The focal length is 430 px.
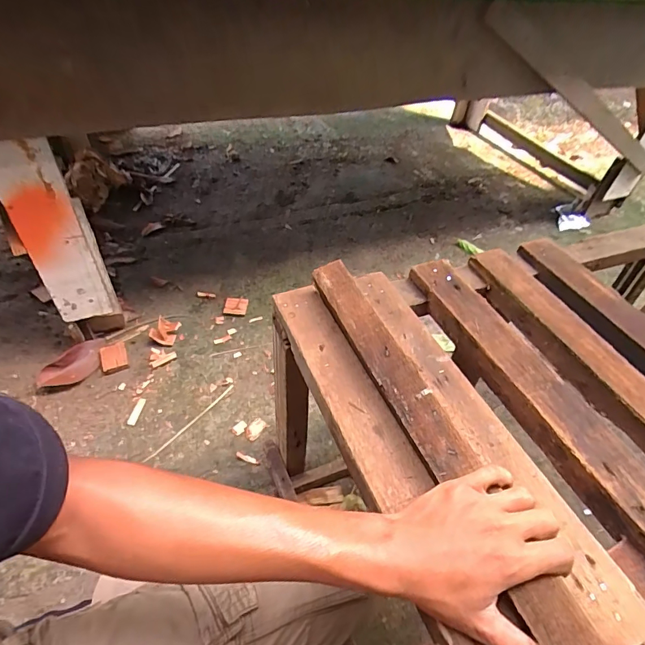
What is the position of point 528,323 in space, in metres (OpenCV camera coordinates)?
(0.285, 0.001, 0.592)

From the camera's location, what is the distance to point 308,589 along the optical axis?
473 millimetres

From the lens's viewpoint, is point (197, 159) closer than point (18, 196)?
No

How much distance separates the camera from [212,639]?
407 millimetres

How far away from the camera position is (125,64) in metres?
0.61

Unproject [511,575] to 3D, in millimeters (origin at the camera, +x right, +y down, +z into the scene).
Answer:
(131, 175, 297)

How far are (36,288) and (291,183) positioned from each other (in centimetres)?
94.3

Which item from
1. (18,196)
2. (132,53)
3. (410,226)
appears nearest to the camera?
(132,53)

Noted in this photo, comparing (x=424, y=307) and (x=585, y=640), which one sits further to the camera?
(x=424, y=307)

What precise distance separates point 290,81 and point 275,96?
1.62 inches

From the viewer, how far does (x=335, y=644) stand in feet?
1.64

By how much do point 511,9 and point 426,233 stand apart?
0.70 meters

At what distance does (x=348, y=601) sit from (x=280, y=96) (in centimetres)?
72.3

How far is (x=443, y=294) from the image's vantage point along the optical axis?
0.61m

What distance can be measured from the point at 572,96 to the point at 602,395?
39.39 inches

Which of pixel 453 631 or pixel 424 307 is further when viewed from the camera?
pixel 424 307

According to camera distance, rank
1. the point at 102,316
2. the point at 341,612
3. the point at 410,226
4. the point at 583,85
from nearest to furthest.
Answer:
1. the point at 341,612
2. the point at 102,316
3. the point at 583,85
4. the point at 410,226

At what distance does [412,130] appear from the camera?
2229 millimetres

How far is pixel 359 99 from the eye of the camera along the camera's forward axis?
33.34 inches

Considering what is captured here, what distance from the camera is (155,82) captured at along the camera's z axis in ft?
2.01

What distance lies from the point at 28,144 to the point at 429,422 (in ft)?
2.43

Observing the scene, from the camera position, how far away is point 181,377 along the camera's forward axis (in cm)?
98.9

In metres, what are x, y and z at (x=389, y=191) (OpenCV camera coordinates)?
(0.262, -0.508, 1.664)
